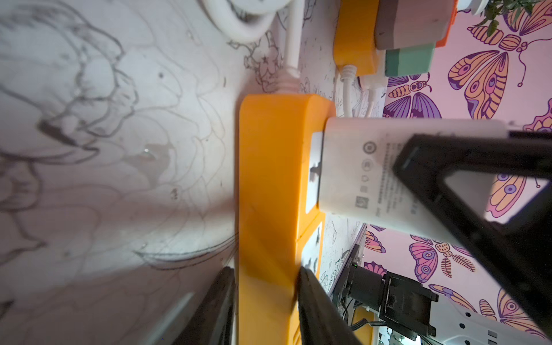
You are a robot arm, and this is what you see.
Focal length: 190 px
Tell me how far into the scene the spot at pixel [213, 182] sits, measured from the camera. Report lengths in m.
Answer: 0.080 meters
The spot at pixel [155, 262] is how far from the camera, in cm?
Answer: 6.6 centimeters
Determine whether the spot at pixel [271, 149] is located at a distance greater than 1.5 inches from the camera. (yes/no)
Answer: yes
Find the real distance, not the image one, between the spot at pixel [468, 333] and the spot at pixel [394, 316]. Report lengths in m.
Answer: 0.089 meters
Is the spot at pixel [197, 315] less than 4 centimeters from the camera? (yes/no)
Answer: no
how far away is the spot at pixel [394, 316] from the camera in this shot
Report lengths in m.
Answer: 0.321 meters
